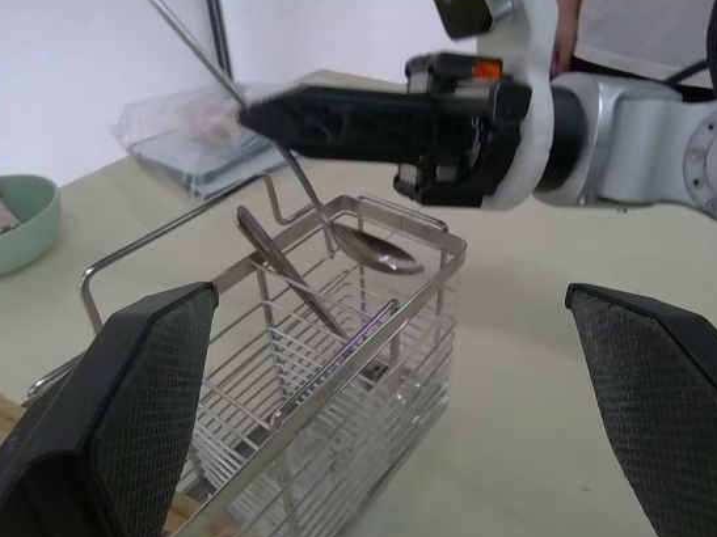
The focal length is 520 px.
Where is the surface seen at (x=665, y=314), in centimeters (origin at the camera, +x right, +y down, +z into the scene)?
(4.6, 0.7, 7.8)

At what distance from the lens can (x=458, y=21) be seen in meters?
0.202

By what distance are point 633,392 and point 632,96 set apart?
0.582ft

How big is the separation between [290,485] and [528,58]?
188mm

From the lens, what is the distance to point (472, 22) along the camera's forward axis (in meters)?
0.196

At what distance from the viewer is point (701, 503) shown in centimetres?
6.6

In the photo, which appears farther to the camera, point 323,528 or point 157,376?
point 323,528

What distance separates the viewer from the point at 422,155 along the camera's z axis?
0.203 m

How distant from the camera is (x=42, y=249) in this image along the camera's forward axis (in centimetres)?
49.4

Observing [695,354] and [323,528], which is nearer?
[695,354]

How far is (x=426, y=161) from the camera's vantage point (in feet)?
0.674

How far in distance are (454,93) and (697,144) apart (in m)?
0.107

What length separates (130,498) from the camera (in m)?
0.064

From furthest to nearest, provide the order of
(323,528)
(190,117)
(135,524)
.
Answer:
1. (190,117)
2. (323,528)
3. (135,524)

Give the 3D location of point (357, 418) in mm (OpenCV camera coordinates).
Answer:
(-1, 77, 269)

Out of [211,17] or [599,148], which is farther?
[211,17]

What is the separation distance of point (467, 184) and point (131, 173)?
560mm

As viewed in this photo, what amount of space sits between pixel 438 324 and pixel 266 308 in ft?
0.292

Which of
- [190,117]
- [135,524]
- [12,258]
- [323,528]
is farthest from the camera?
[190,117]

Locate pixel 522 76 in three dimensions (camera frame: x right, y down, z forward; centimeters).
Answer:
(6.3, -7.5, 20.0)

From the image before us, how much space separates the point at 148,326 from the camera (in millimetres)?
73

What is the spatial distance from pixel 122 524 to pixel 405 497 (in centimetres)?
25.8

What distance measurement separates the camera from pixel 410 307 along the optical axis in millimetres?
201
